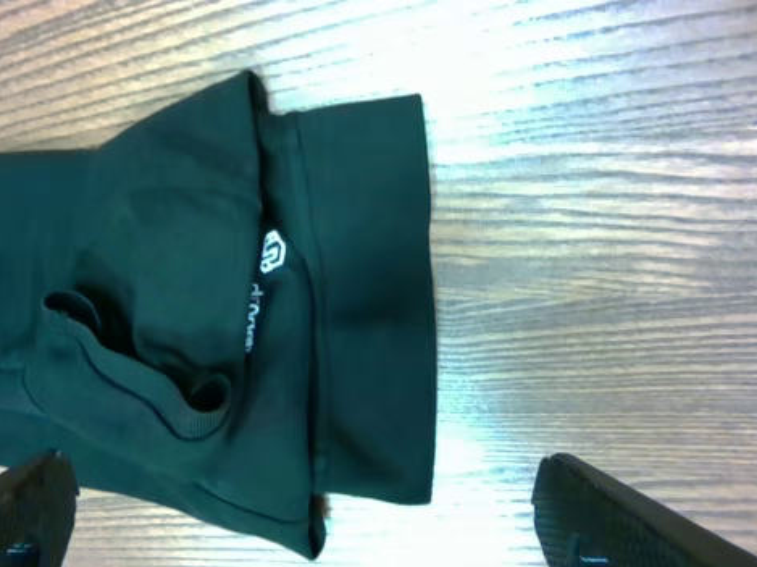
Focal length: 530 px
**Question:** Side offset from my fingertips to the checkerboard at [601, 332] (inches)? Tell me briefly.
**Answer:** I can't see the checkerboard here.

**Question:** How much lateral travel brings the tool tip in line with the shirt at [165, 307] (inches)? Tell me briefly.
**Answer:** Maybe 2.5 in left.

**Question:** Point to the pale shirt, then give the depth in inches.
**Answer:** This photo doesn't show any pale shirt.

